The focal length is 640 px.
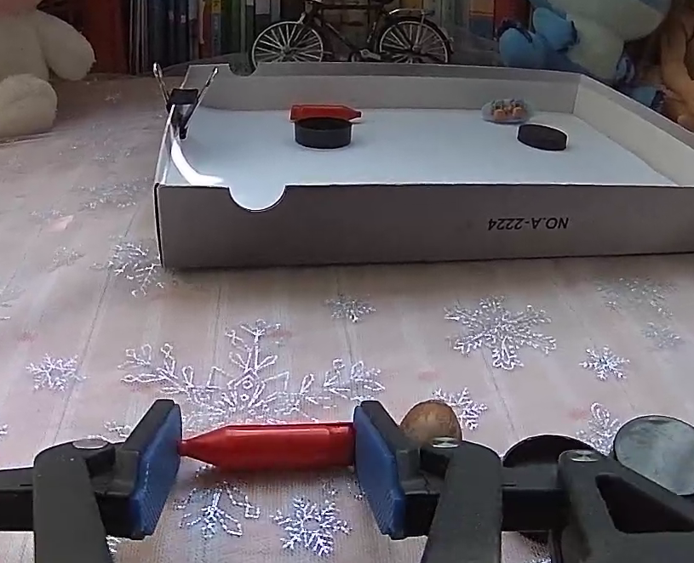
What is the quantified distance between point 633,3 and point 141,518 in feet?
1.69

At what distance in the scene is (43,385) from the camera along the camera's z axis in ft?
0.59

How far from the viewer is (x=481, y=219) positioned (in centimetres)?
24.9

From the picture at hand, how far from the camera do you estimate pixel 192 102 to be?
1.096 feet

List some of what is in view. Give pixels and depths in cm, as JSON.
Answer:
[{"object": "red peg", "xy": [267, 446], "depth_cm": 15.4}]

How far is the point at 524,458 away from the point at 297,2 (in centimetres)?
49.1

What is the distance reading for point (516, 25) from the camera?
0.46m

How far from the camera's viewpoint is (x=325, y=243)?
9.63 inches

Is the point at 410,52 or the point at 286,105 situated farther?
the point at 410,52

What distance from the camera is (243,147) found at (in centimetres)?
35.5

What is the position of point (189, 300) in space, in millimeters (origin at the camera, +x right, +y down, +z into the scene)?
(-57, 7, 226)

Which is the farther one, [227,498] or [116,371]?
[116,371]

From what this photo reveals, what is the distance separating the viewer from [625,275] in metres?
0.26

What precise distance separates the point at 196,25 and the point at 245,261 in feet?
1.17

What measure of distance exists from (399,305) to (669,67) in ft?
1.37

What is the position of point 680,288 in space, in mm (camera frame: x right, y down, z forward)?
(148, 4, 254)

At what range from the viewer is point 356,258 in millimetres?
250

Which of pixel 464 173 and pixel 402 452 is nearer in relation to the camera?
pixel 402 452
